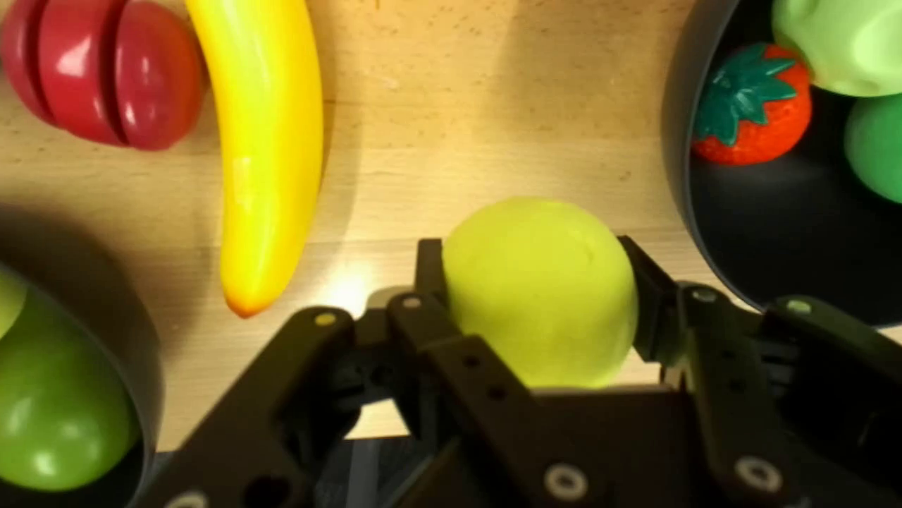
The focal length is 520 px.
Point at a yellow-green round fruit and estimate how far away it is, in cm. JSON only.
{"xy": [542, 303], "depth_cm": 13.3}
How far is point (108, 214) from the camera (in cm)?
24.2
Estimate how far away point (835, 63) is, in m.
0.200
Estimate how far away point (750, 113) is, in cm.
21.3
